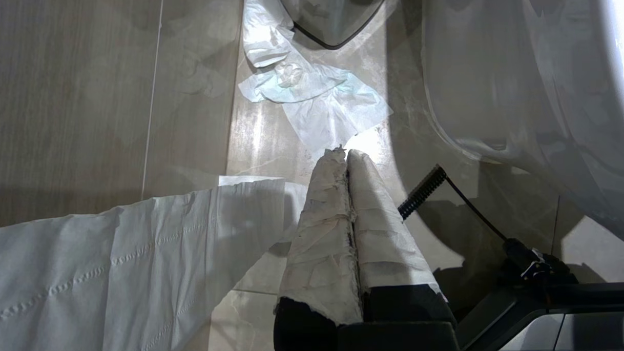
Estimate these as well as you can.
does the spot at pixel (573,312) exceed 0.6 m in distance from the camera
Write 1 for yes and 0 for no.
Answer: 0
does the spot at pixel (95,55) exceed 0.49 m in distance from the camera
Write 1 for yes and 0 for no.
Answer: 0
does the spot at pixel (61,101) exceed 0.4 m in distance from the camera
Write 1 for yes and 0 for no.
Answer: 0
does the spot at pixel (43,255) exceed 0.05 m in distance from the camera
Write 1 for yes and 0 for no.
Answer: 1
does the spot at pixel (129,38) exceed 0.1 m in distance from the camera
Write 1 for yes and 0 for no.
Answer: 1
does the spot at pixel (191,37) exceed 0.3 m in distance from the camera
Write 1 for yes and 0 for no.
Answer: 1
